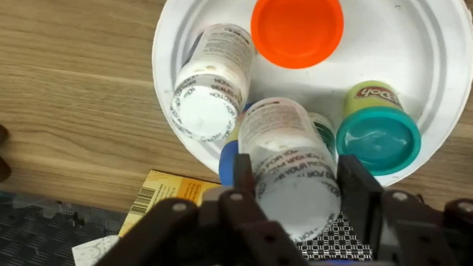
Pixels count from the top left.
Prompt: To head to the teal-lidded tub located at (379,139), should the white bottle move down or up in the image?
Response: down

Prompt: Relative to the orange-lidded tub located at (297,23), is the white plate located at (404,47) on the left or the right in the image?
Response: right

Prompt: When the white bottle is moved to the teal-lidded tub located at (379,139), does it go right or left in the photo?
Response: right

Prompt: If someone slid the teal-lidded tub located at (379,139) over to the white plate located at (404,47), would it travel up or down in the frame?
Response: up

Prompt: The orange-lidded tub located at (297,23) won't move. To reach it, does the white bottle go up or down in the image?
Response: up

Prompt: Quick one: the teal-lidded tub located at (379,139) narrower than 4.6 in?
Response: Yes

